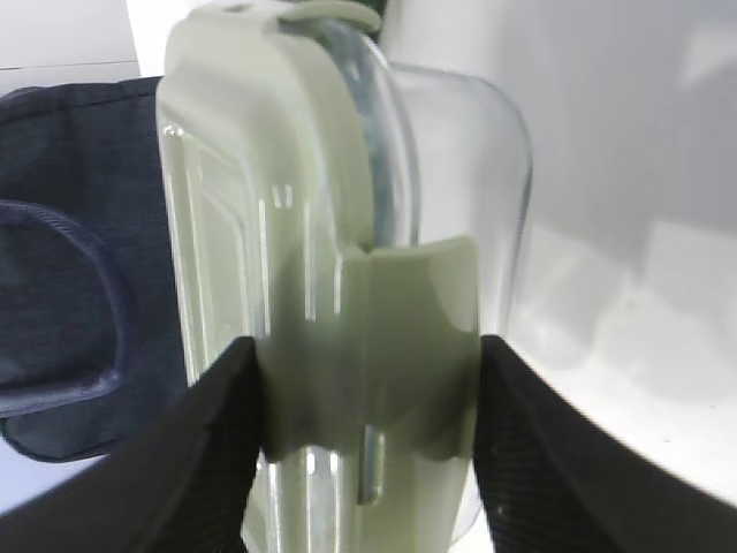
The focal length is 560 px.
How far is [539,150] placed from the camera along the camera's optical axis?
16.1 centimetres

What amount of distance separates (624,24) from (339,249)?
0.09 metres

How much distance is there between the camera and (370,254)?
8.7 cm

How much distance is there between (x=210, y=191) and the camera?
12.9 centimetres

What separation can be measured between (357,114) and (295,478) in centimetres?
6.8

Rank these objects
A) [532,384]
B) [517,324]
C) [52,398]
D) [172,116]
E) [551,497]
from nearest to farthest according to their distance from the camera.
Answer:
[551,497]
[532,384]
[172,116]
[517,324]
[52,398]

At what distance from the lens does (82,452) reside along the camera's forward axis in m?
0.34

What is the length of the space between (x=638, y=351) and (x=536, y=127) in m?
0.07

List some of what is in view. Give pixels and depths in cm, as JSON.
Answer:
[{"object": "box", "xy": [312, 230], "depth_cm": 9.0}]

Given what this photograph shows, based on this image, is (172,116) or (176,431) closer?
(176,431)

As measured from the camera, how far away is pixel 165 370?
354 mm

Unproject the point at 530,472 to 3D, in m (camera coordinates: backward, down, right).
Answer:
(-0.081, 0.031, 0.023)

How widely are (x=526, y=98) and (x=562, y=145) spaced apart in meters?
0.02

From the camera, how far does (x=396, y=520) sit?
10.4 centimetres

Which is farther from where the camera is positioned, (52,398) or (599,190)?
(52,398)

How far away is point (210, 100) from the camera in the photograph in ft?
0.37

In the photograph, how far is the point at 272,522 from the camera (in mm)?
118

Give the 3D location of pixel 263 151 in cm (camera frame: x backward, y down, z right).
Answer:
(-9.3, -1.7, -1.8)
